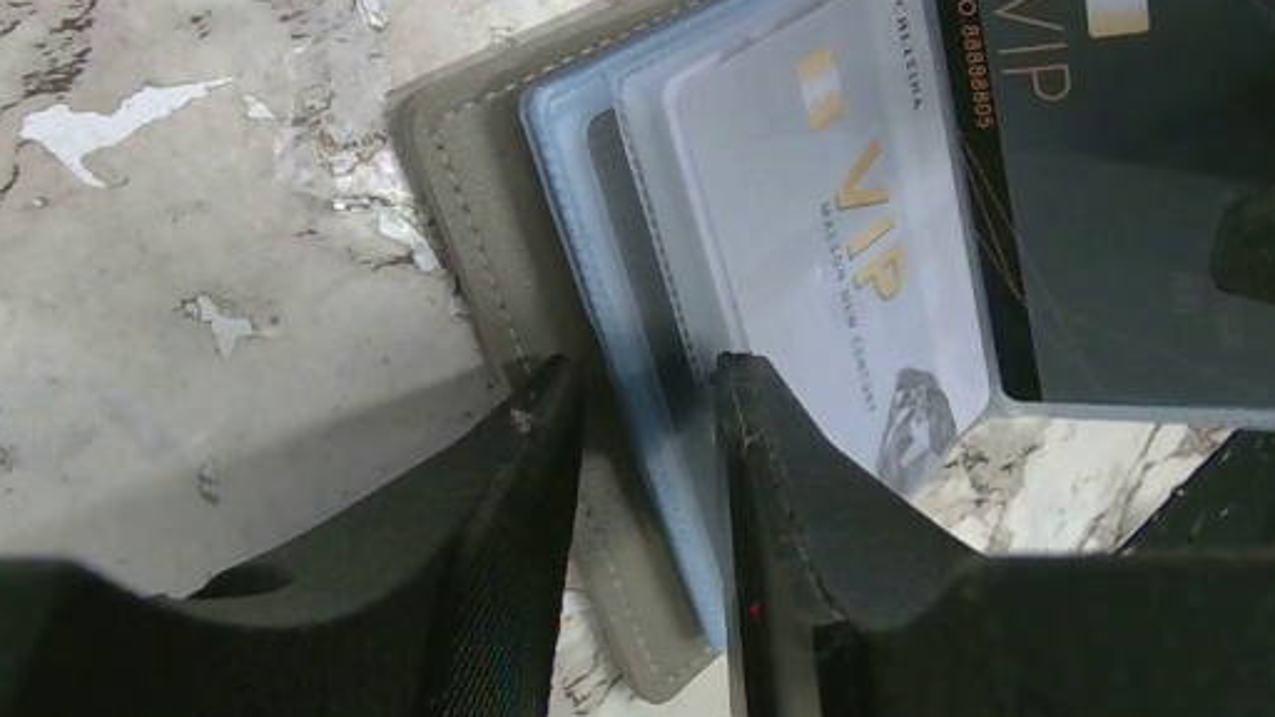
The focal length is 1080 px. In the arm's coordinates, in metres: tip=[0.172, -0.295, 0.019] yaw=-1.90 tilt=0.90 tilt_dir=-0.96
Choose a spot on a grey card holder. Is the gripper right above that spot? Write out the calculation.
Grey card holder: pixel (459, 135)
Where the gripper would land: (647, 377)
Error right in the image ≈ -0.022 m
Error up in the image ≈ 0.034 m
Image right, in the arm's axes = (cos(yaw), sin(yaw)) = (cos(-1.90), sin(-1.90)) = (-0.323, -0.946)
Image up, in the arm's axes = (-sin(yaw), cos(yaw)) = (0.946, -0.323)
Move = error right × image right + error up × image up = -0.022 × (-0.323, -0.946) + 0.034 × (0.946, -0.323) = (0.039, 0.010) m
Target = tip + move = (0.172, -0.295) + (0.039, 0.010) = (0.211, -0.285) m
Length of the move = √(0.039² + 0.010²) = 0.040 m
Lined up (within 0.02 m)? 0.040 ≥ 0.02, so no
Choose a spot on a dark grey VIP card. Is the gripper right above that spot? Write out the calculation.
Dark grey VIP card: pixel (1134, 36)
Where the gripper would land: (647, 377)
Error right in the image ≈ 0.065 m
Error up in the image ≈ 0.047 m
Image right, in the arm's axes = (cos(yaw), sin(yaw)) = (cos(-1.90), sin(-1.90)) = (-0.323, -0.946)
Image up, in the arm's axes = (-sin(yaw), cos(yaw)) = (0.946, -0.323)
Move = error right × image right + error up × image up = 0.065 × (-0.323, -0.946) + 0.047 × (0.946, -0.323) = (0.023, -0.077) m
Target = tip + move = (0.172, -0.295) + (0.023, -0.077) = (0.195, -0.372) m
Length of the move = √(0.023² + (-0.077)²) = 0.080 m
Lined up (within 0.02 m)? 0.080 ≥ 0.02, so no
